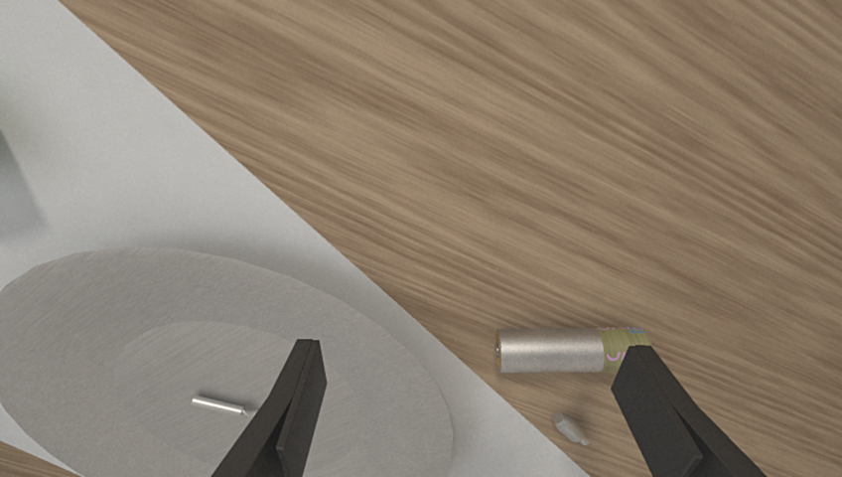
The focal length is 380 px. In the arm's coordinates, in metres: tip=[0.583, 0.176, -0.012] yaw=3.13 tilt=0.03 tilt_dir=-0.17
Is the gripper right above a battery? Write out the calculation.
Battery: pixel (565, 349)
Spot straight below the gripper: (463, 281)
Gap right in the image ≈ 0.048 m
Gap up in the image ≈ -0.024 m
Image right, in the arm's axes = (cos(yaw), sin(yaw)) = (cos(3.13), sin(3.13)) = (-1.000, 0.012)
Image up, in the arm's axes = (-sin(yaw), cos(yaw)) = (-0.012, -1.000)
Move = gap right × image right + gap up × image up = 0.048 × (-1.000, 0.012) + (-0.024) × (-0.012, -1.000) = (-0.048, 0.025) m
Goal = tip + move = (0.583, 0.176) + (-0.048, 0.025) = (0.535, 0.201) m
Distance to move = √((-0.048)² + 0.025²) = 0.054 m
Lined up (within 0.02 m)? 0.054 ≥ 0.02, so no
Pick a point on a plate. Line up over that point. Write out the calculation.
Plate: pixel (209, 335)
Spot straight below the gripper: (463, 281)
Gap right in the image ≈ -0.134 m
Gap up in the image ≈ -0.039 m
Image right, in the arm's axes = (cos(yaw), sin(yaw)) = (cos(3.13), sin(3.13)) = (-1.000, 0.012)
Image up, in the arm's axes = (-sin(yaw), cos(yaw)) = (-0.012, -1.000)
Move = gap right × image right + gap up × image up = -0.134 × (-1.000, 0.012) + (-0.039) × (-0.012, -1.000) = (0.134, 0.037) m
Goal = tip + move = (0.583, 0.176) + (0.134, 0.037) = (0.717, 0.213) m
Distance to move = √(0.134² + 0.037²) = 0.139 m
Lined up before the move (within 0.02 m)? 0.139 ≥ 0.02, so no
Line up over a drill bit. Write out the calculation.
Drill bit: pixel (221, 406)
Spot straight below the gripper: (463, 281)
Gap right in the image ≈ -0.140 m
Gap up in the image ≈ -0.095 m
Image right, in the arm's axes = (cos(yaw), sin(yaw)) = (cos(3.13), sin(3.13)) = (-1.000, 0.012)
Image up, in the arm's axes = (-sin(yaw), cos(yaw)) = (-0.012, -1.000)
Move = gap right × image right + gap up × image up = -0.140 × (-1.000, 0.012) + (-0.095) × (-0.012, -1.000) = (0.141, 0.093) m
Goal = tip + move = (0.583, 0.176) + (0.141, 0.093) = (0.724, 0.269) m
Distance to move = √(0.141² + 0.093²) = 0.169 m
Lined up before the move (within 0.02 m)? 0.169 ≥ 0.02, so no
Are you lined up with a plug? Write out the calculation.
Plug: pixel (570, 427)
Spot straight below the gripper: (463, 281)
Gap right in the image ≈ 0.069 m
Gap up in the image ≈ -0.097 m
Image right, in the arm's axes = (cos(yaw), sin(yaw)) = (cos(3.13), sin(3.13)) = (-1.000, 0.012)
Image up, in the arm's axes = (-sin(yaw), cos(yaw)) = (-0.012, -1.000)
Move = gap right × image right + gap up × image up = 0.069 × (-1.000, 0.012) + (-0.097) × (-0.012, -1.000) = (-0.068, 0.098) m
Goal = tip + move = (0.583, 0.176) + (-0.068, 0.098) = (0.515, 0.274) m
Distance to move = √((-0.068)² + 0.098²) = 0.119 m
Lined up (within 0.02 m)? 0.119 ≥ 0.02, so no
